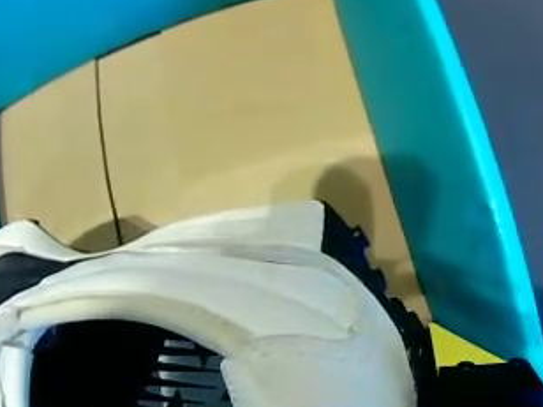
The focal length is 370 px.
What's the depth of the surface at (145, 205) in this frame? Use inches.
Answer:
10.8 inches
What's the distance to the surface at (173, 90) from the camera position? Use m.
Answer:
0.277 meters
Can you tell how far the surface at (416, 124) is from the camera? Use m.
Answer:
0.170 meters
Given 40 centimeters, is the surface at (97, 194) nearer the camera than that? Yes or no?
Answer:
Yes
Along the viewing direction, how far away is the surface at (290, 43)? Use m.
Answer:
0.269 meters
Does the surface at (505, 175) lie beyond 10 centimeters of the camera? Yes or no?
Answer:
Yes
